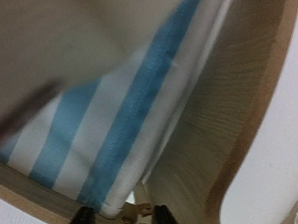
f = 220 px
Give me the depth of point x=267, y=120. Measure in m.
0.221
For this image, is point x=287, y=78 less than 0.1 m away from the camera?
Nope
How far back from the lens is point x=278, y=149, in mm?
225
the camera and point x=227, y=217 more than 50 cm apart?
Nope
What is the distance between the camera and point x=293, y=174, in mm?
230
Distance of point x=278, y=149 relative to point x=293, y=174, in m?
0.045
